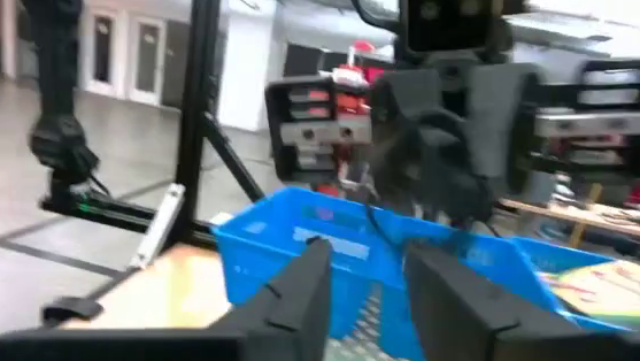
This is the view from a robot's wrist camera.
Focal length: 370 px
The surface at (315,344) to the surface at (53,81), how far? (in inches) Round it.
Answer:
roughly 30 inches
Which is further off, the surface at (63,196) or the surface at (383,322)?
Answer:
Looks like the surface at (63,196).
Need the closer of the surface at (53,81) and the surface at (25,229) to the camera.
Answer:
The surface at (53,81) is closer.
